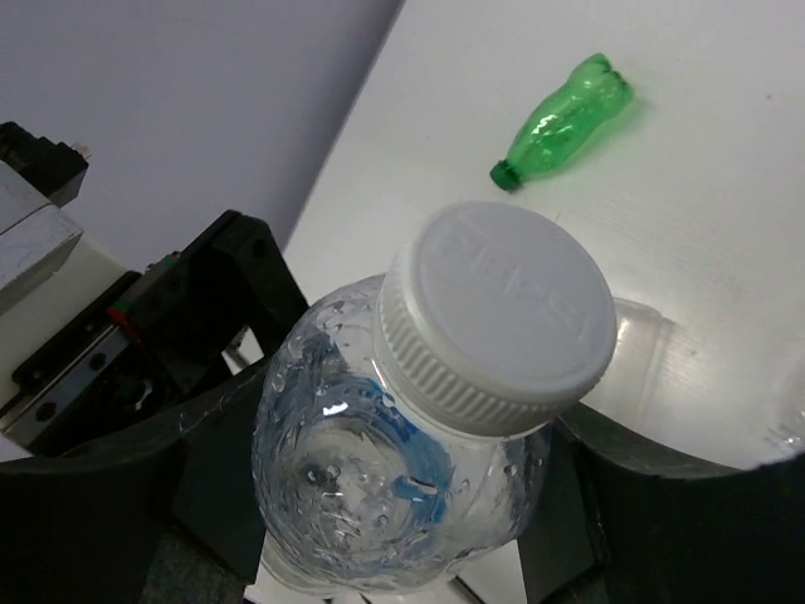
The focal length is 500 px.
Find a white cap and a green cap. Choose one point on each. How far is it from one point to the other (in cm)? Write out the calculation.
White cap: pixel (493, 332), depth ≈ 7.5 cm
Green cap: pixel (505, 175), depth ≈ 53.5 cm
Gap across the image ≈ 16.3 cm
Depth gap = 53.5 - 7.5 = 46.0 cm
Straight-line distance = sqrt(gap across the image^2 + depth gap^2) = sqrt(16.3^2 + 46.0^2) = 48.8 cm
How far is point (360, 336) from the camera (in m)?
0.102
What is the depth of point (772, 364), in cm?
39.5
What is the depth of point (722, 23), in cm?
45.9
